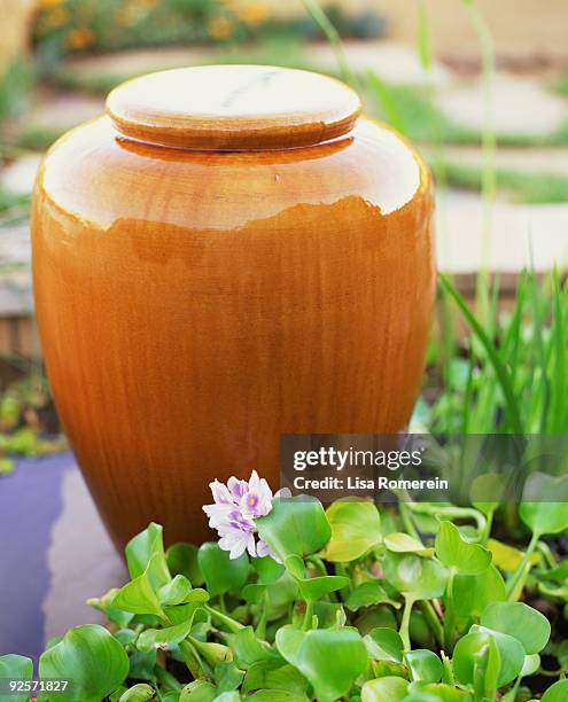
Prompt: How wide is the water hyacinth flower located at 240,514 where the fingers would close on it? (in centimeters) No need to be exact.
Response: about 7 cm

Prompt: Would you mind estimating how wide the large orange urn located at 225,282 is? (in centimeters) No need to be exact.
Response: about 44 cm

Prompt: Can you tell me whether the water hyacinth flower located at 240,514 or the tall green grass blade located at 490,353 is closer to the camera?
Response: the water hyacinth flower

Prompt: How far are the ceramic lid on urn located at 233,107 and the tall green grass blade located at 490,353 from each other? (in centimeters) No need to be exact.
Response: about 40 cm

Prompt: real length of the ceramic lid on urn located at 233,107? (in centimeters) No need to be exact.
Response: about 26 cm

